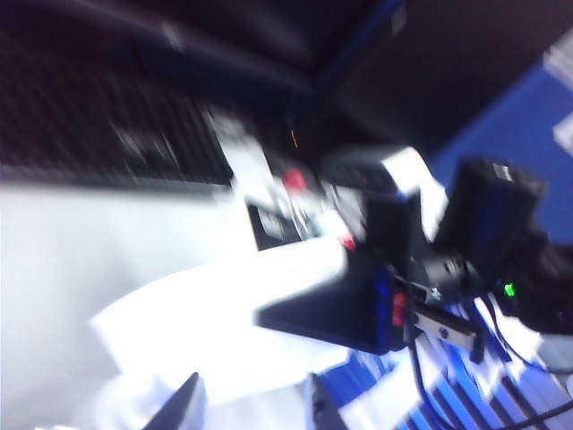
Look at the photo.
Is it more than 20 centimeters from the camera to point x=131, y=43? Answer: Yes
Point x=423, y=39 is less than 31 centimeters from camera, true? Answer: No
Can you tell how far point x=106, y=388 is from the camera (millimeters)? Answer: 278 millimeters
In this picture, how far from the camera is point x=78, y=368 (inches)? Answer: 10.8 inches
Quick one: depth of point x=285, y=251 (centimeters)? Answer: 25.4 centimeters
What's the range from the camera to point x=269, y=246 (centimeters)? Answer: 52.0 centimeters
